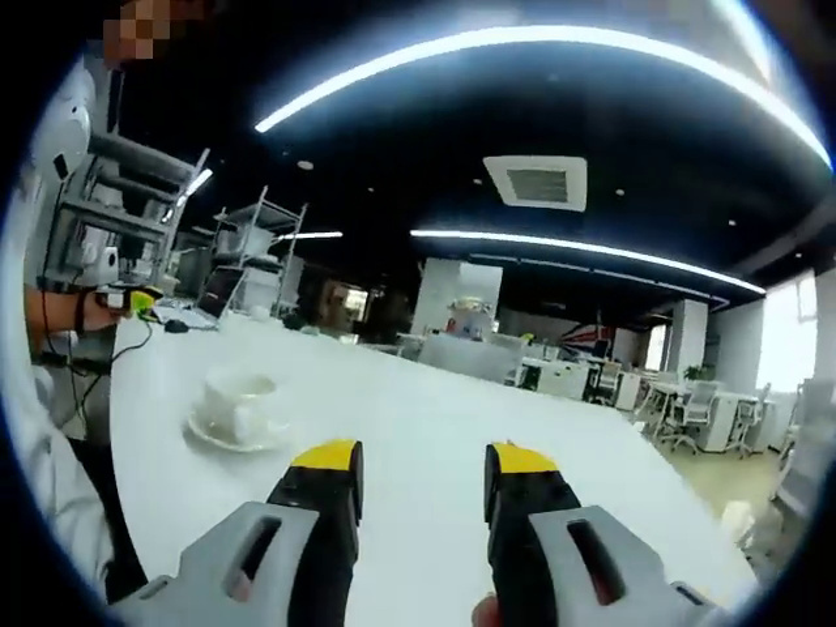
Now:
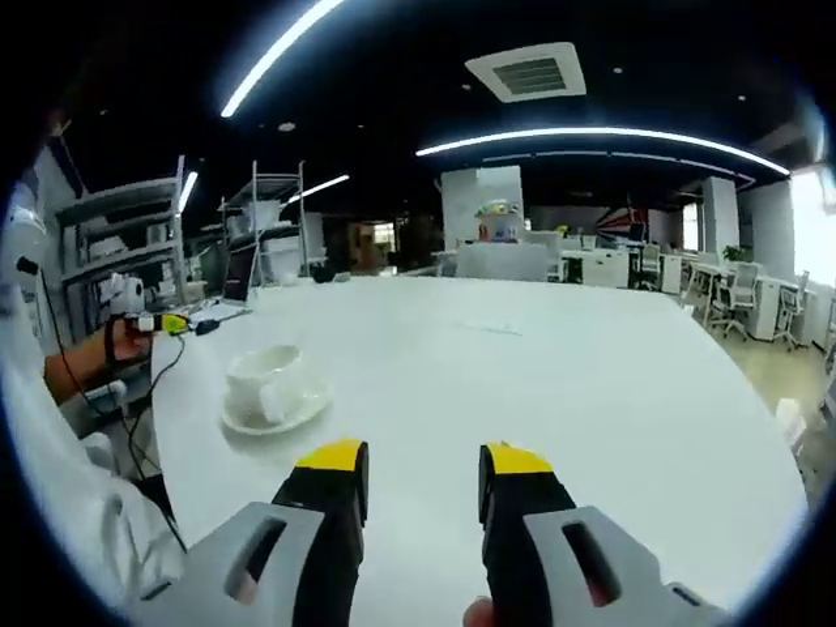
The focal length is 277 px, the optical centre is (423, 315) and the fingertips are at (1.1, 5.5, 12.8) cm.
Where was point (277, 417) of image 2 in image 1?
[244, 437]
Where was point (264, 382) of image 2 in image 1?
[238, 402]
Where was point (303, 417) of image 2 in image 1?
[264, 444]
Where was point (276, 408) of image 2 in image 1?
[245, 429]
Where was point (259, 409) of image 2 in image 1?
[227, 424]
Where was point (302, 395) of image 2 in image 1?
[267, 424]
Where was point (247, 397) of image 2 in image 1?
[217, 411]
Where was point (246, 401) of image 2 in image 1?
[214, 413]
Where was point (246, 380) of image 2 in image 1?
[223, 396]
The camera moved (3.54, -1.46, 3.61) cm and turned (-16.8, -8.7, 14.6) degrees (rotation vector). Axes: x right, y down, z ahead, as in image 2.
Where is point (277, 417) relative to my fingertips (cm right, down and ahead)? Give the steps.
Same point in image 1: (244, 437)
Lens distortion: too large to triangulate
Depth ≈ 25.7 cm
Right of the camera ≈ -16.0 cm
Down from the camera ≈ 11.1 cm
From the fingertips = (right, down, depth) − fingertips = (-16.0, 11.1, 25.7) − (1.1, 5.5, 12.8) = (-17.1, 5.6, 12.9) cm
Between the fingers? no
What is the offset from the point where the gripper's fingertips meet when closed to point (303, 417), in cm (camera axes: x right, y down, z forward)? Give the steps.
Same point in image 1: (264, 444)
Lens distortion: too large to triangulate
Depth ≈ 27.1 cm
Right of the camera ≈ -13.4 cm
Down from the camera ≈ 11.3 cm
From the fingertips = (right, down, depth) − fingertips = (-13.4, 11.3, 27.1) − (1.1, 5.5, 12.8) = (-14.5, 5.8, 14.3) cm
Between the fingers? no
